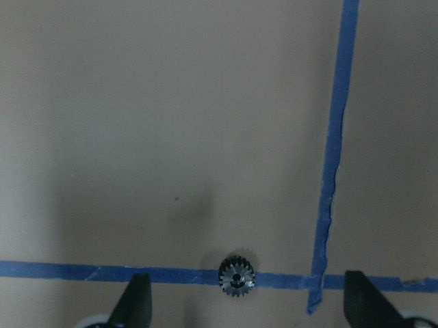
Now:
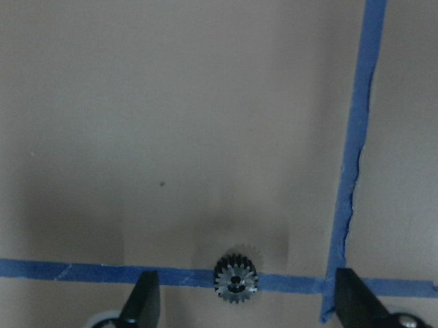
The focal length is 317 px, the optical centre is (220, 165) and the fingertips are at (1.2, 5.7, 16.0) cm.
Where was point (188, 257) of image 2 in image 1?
[197, 259]
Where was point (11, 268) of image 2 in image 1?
[49, 270]
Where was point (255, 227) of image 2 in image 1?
[252, 234]
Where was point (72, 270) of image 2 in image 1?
[101, 272]
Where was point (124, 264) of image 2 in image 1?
[144, 266]
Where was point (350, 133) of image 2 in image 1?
[328, 156]
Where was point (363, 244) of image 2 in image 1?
[341, 247]
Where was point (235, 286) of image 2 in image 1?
[236, 283]
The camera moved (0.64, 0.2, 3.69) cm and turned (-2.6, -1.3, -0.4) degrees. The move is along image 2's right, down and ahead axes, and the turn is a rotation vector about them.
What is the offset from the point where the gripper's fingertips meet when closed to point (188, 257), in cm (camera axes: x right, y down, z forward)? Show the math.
In image 1: (197, 259)
Lens distortion: small
With the camera's turn undone = (197, 259) rotated by (2.6, 1.3, 0.4) degrees = (204, 243)
Shift in x = 204 - 188 = 16 px
Pixels from centre = 204 - 220 = -16 px
Depth = (focal length · move right - pixels from centre · move ahead) / shift = (317 · 0.64 - (-16) · 3.69) / 16 = (202.88 - (-59.04)) / 16 = 261.92 / 16 = 16.4 cm
Right of the camera = (x - centre x) · depth / focal length = (188 - 220) · 16.4 / 317 = -1.7 cm
Down from the camera = (y - centre y) · depth / focal length = (257 - 165) · 16.4 / 317 = 4.8 cm
Offset = (right, down, depth) - fingertips = (-1.7, 4.8, 16.4) - (1.2, 5.7, 16.0) = (-2.9, -0.9, 0.4) cm
Between the fingers? maybe
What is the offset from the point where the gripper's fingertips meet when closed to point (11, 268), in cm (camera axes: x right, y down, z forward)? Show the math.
In image 1: (49, 270)
Lens distortion: small
With the camera's turn undone = (49, 270) rotated by (2.6, 1.3, 0.4) degrees = (60, 252)
Shift in x = 60 - 11 = 49 px
Pixels from centre = 60 - 220 = -160 px
Depth = (focal length · move right - pixels from centre · move ahead) / shift = (317 · 0.64 - (-160) · 3.69) / 49 = (202.88 - (-590.4)) / 49 = 793.28 / 49 = 16.2 cm
Right of the camera = (x - centre x) · depth / focal length = (11 - 220) · 16.2 / 317 = -10.7 cm
Down from the camera = (y - centre y) · depth / focal length = (268 - 165) · 16.2 / 317 = 5.3 cm
Offset = (right, down, depth) - fingertips = (-10.7, 5.3, 16.2) - (1.2, 5.7, 16.0) = (-11.9, -0.4, 0.2) cm
Between the fingers? no
